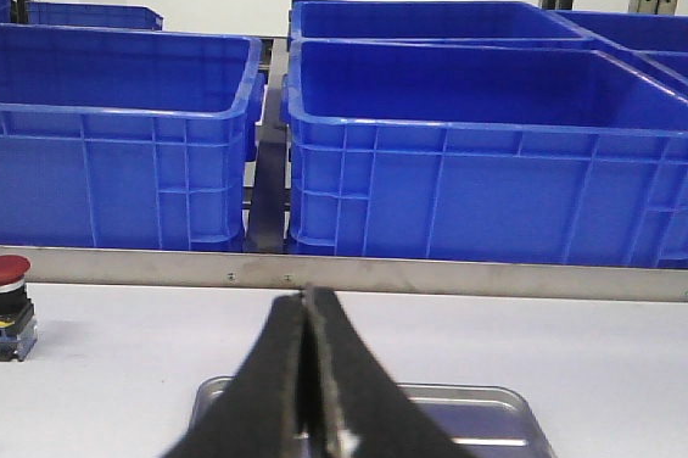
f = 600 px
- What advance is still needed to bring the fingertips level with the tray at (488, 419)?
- around 23.7 centimetres
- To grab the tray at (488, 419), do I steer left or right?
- right
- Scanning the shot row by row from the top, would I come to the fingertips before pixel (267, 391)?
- yes
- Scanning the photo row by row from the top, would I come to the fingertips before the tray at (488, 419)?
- yes
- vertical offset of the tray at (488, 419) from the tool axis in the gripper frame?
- down 23.6 centimetres
